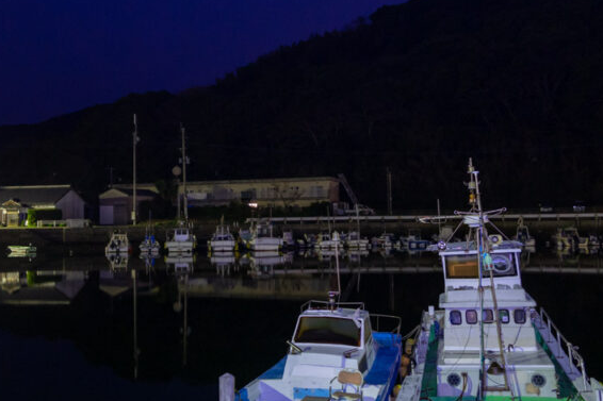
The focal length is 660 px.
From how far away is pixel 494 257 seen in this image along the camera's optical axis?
16573mm

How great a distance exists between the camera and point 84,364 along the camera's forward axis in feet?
63.8

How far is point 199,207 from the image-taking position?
75746mm

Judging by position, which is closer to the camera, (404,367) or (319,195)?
(404,367)

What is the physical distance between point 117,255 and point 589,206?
55.3 meters

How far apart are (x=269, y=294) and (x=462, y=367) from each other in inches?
903

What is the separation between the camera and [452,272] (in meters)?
16.8

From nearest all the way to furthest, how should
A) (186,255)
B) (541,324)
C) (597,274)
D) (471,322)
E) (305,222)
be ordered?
(471,322), (541,324), (597,274), (186,255), (305,222)

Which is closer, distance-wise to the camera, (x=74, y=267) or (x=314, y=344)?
(x=314, y=344)

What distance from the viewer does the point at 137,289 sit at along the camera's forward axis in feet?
121

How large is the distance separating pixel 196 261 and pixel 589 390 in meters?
47.8

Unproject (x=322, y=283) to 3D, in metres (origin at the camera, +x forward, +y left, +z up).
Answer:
(40.25, -1.19, -4.99)

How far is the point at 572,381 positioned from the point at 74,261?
50.4 meters

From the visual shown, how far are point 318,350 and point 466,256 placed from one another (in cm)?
564

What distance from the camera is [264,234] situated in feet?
207

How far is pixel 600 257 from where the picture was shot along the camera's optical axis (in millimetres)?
53980

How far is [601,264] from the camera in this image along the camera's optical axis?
48.4m

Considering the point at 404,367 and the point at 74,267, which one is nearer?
the point at 404,367

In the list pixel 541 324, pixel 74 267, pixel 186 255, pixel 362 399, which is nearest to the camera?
pixel 362 399

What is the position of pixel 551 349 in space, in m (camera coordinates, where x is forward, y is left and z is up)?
(16.41, -5.90, -3.54)

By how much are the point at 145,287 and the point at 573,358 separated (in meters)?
25.9

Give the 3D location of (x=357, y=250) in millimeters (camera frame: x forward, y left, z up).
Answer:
(64253, -5252, -4776)

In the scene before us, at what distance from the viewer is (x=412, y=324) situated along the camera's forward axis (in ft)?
84.2
